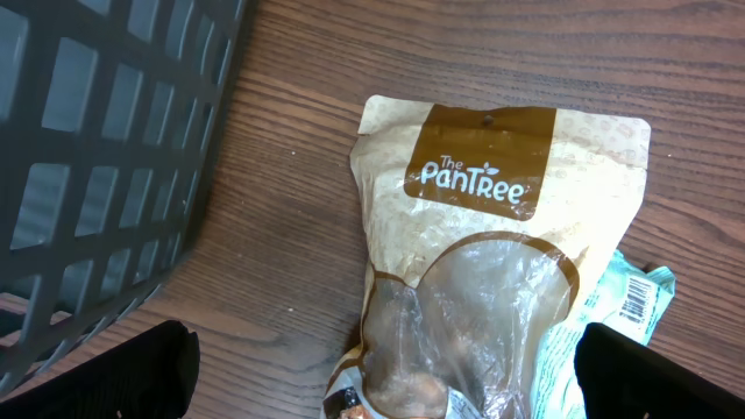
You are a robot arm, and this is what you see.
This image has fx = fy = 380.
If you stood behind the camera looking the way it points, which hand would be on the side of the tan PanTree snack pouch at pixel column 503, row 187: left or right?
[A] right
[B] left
A
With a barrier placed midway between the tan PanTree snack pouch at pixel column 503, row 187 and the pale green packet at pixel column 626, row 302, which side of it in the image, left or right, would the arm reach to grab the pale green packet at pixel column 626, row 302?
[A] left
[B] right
B
